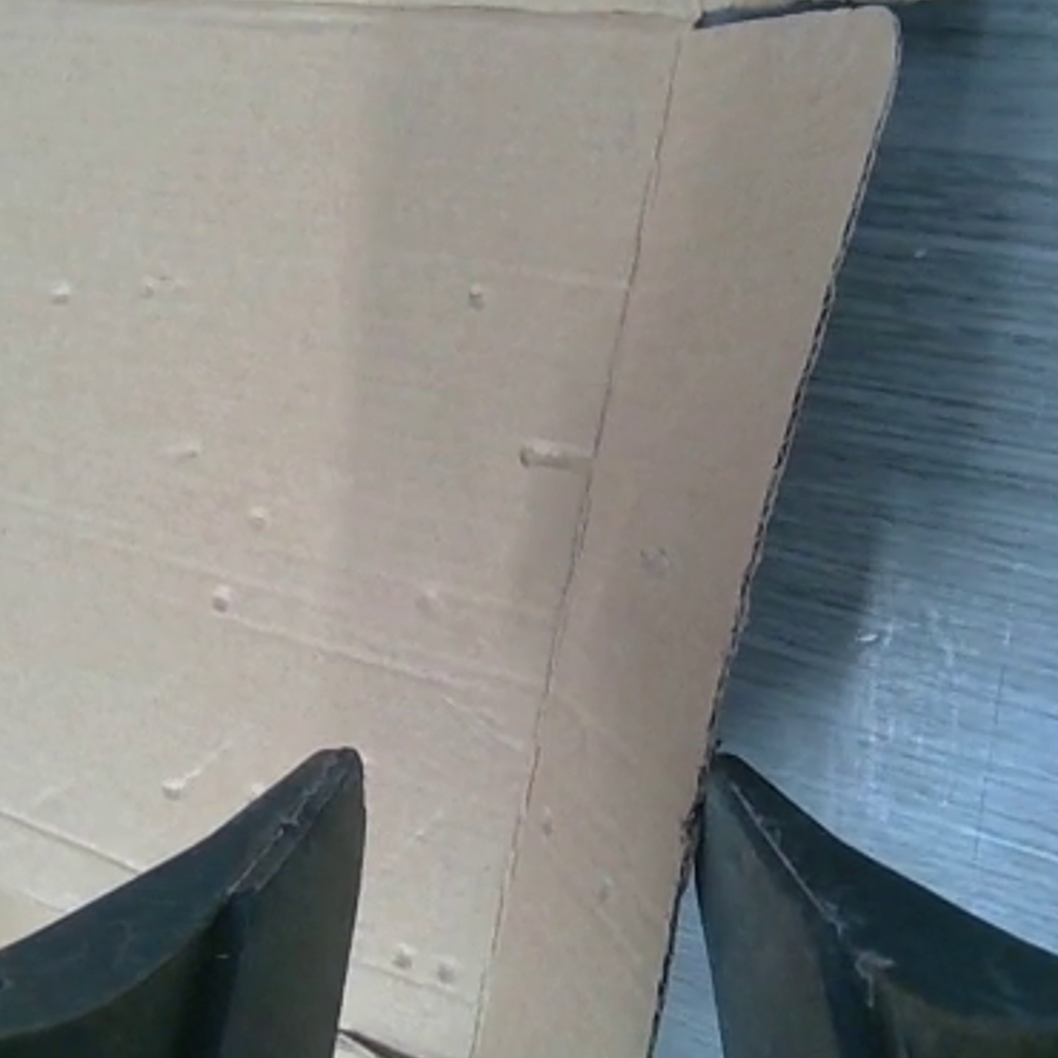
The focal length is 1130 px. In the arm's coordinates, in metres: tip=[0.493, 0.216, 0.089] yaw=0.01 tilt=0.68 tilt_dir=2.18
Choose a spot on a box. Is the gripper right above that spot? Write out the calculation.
Box: at (201, 358)
Spot straight below the gripper: (568, 718)
Offset right in the image ≈ -0.077 m
Offset up in the image ≈ 0.048 m
Image right, in the arm's axes = (cos(yaw), sin(yaw)) = (cos(0.01), sin(0.01)) = (1.000, 0.010)
Image up, in the arm's axes = (-sin(yaw), cos(yaw)) = (-0.010, 1.000)
Move = offset right · image right + offset up · image up = -0.077 · (1.000, 0.010) + 0.048 · (-0.010, 1.000) = (-0.077, 0.047) m
Goal = tip + move = (0.493, 0.216) + (-0.077, 0.047) = (0.416, 0.263) m
Distance to move = √((-0.077)² + 0.047²) = 0.090 m
Lined up (within 0.02 m)? 0.090 ≥ 0.02, so no
